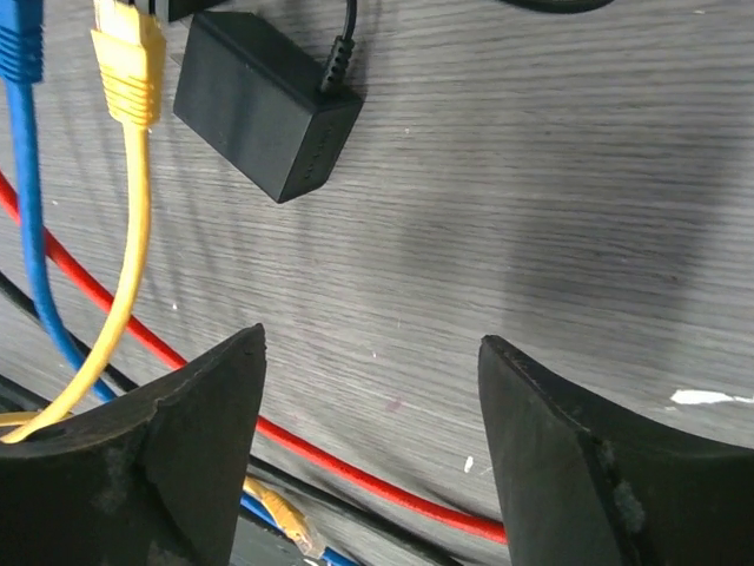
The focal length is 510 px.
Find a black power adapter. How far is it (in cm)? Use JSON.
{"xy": [264, 103], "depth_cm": 14.3}
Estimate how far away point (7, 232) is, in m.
0.322
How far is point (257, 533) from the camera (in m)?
0.300
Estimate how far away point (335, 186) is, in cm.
17.2
